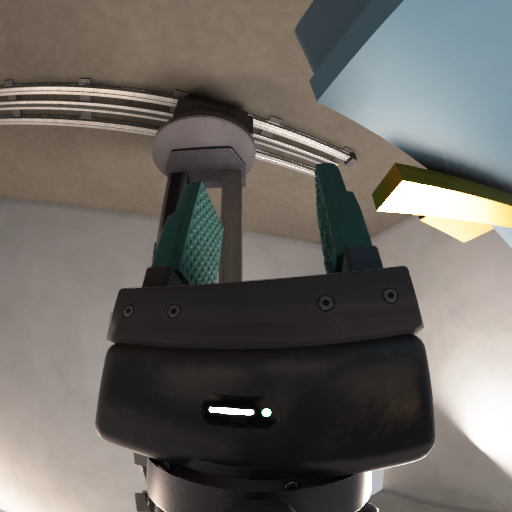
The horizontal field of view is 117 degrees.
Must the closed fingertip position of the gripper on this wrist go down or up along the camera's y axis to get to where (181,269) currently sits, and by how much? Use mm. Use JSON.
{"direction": "down", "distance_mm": 35}

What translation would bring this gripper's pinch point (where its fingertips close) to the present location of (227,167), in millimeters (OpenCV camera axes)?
(-124, -343, 876)

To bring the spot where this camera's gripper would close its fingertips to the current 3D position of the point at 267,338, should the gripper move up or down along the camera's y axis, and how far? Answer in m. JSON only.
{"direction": "down", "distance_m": 0.050}

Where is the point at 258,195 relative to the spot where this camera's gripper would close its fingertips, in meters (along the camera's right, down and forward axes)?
(0.013, -0.375, 1.511)

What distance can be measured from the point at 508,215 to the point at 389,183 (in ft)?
0.292

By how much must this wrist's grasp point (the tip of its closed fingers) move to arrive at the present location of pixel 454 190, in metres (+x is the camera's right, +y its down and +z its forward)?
(0.072, 0.004, -0.055)

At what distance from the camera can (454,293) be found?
4.648ft

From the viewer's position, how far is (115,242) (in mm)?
1632

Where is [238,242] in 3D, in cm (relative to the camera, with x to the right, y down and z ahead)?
(-6.2, -4.8, 89.1)

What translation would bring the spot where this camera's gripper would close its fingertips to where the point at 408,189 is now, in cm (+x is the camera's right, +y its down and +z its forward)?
(5.0, 0.6, -5.3)

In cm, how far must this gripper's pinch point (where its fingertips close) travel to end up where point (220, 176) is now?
99.7

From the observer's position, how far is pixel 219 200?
1.679 m

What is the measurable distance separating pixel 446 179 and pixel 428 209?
1.6 centimetres

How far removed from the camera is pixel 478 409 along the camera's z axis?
3.249 feet

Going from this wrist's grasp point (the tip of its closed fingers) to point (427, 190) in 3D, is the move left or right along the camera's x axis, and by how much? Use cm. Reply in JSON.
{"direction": "right", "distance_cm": 5.8}

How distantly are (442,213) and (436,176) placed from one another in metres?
0.024

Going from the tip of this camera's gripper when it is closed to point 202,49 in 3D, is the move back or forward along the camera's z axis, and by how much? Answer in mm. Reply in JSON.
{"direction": "forward", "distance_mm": 563}

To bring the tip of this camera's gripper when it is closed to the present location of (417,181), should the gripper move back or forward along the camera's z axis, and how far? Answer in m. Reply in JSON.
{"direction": "back", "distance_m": 0.057}

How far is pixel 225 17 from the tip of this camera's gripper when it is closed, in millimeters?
909

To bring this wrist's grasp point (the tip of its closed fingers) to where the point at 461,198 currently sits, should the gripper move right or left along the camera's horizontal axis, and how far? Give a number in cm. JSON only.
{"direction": "right", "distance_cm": 8.0}
